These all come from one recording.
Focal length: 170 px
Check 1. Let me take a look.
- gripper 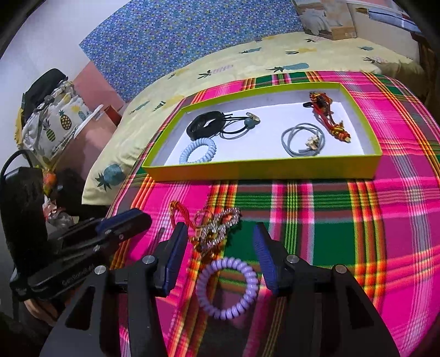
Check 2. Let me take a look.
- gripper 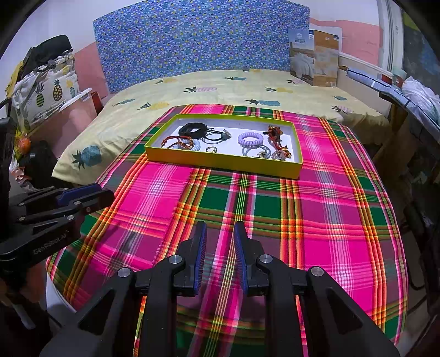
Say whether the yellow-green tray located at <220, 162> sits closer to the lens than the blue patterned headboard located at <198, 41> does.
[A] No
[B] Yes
B
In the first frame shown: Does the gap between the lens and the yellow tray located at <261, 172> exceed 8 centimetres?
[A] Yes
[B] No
A
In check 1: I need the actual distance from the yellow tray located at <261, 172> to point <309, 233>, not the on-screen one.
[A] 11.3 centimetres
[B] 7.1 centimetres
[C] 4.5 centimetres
B
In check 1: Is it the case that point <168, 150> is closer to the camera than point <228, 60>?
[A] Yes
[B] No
A
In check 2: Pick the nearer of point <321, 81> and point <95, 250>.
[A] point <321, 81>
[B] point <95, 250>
B
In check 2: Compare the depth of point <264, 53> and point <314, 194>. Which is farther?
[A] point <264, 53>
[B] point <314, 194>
A
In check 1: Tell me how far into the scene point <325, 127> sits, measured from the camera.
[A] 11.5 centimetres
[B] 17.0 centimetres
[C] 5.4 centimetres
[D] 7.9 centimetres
B
